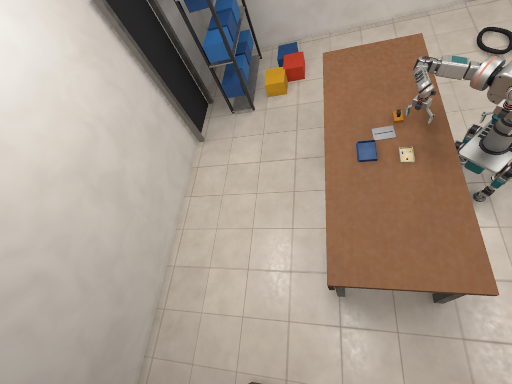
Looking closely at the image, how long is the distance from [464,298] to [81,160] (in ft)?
10.73

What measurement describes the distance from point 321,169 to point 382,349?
1816 millimetres

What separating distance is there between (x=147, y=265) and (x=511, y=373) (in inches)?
122.61

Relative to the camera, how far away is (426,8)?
3.77 m

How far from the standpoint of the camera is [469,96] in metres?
2.98

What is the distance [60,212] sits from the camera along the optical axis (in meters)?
1.96

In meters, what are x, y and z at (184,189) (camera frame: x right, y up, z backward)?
(-0.942, 0.033, -3.524)

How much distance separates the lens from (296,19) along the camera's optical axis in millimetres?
4080

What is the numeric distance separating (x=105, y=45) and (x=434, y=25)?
4.08 m

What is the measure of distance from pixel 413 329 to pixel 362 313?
38.7 cm

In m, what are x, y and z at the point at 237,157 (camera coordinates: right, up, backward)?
(-0.246, 0.459, -3.559)

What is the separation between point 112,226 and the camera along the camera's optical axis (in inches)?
94.34

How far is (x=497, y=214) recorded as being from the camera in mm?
2366

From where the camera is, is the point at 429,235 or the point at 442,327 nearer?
the point at 429,235

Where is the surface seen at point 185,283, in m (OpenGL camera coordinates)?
(-0.772, -1.003, -2.932)

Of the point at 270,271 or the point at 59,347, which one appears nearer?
the point at 59,347

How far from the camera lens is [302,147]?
332.5 centimetres

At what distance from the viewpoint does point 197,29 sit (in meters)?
4.07

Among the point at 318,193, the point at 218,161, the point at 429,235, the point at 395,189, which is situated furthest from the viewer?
the point at 218,161

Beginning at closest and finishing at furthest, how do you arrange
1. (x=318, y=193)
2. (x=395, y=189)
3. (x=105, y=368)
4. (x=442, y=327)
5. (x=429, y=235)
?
(x=429, y=235), (x=395, y=189), (x=442, y=327), (x=105, y=368), (x=318, y=193)

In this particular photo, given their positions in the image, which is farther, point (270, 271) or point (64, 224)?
point (270, 271)

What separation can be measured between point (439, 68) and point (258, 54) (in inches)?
123.01

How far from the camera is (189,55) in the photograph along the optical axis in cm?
380.9
